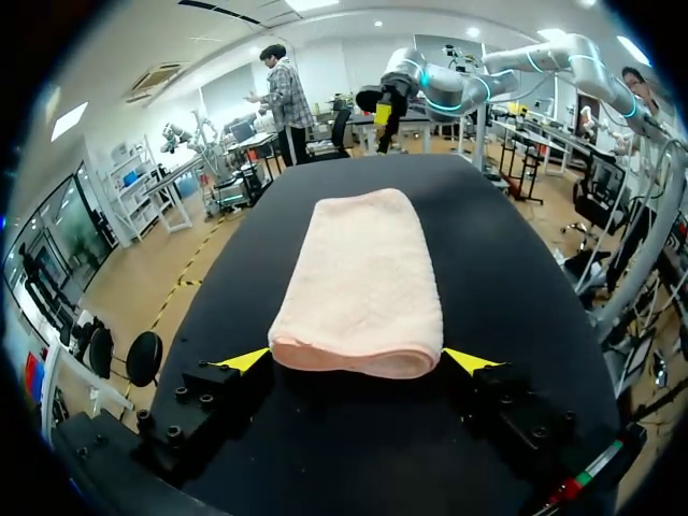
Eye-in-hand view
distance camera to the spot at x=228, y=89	2966 mm
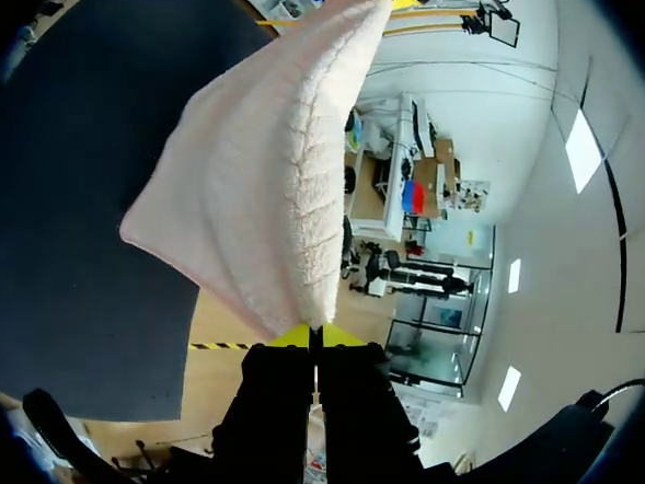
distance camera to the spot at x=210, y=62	391 mm
